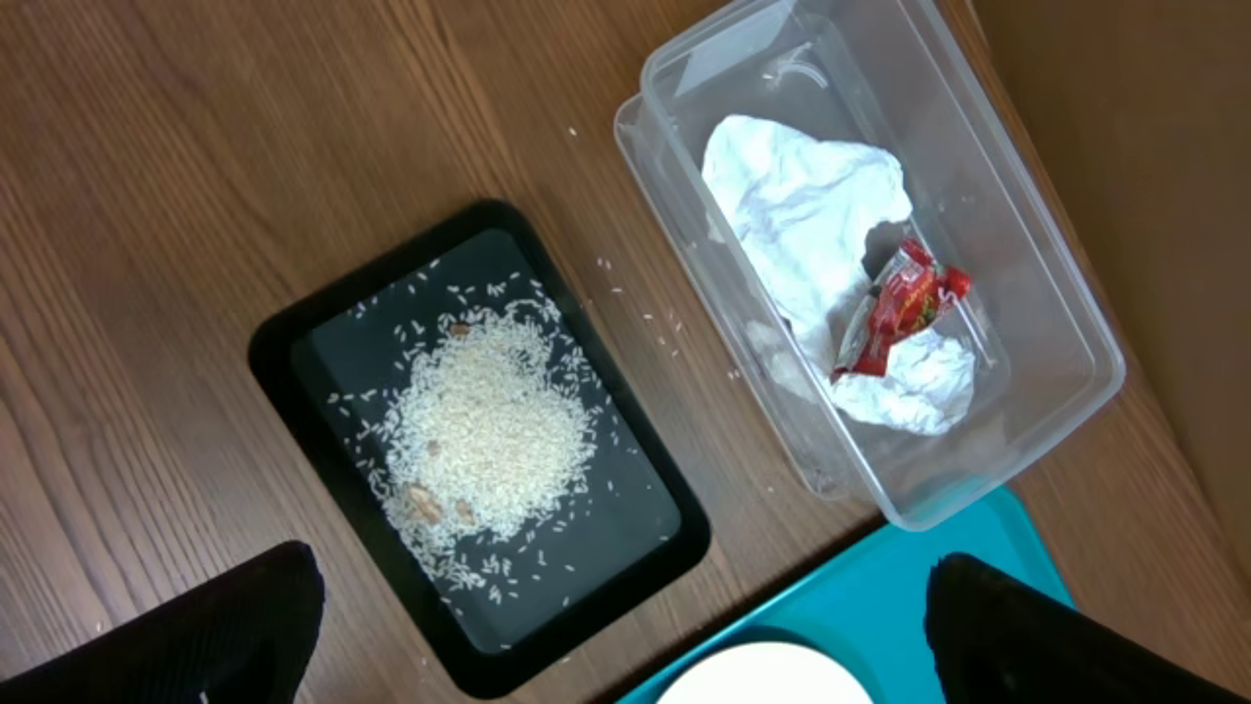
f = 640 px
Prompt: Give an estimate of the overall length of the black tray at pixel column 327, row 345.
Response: Looks like 28.8 cm.

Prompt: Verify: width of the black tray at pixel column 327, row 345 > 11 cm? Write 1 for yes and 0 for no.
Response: 1

